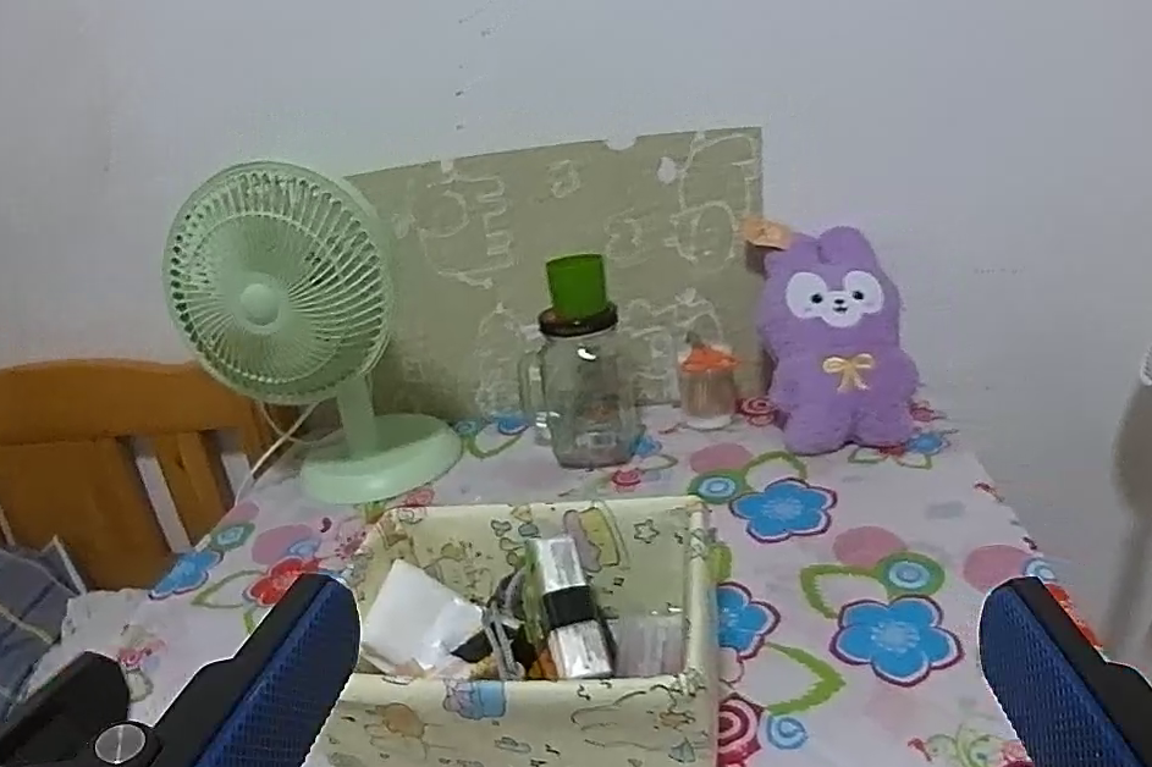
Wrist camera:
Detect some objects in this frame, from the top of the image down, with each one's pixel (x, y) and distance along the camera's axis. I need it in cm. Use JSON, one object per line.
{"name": "green patterned board", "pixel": [474, 237], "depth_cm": 75.6}
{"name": "green desk fan", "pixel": [279, 279], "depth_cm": 53.4}
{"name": "purple plush toy", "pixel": [828, 313], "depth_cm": 66.7}
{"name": "small orange-lidded jar", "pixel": [707, 388], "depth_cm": 71.5}
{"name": "glass jar", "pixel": [578, 393], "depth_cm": 66.1}

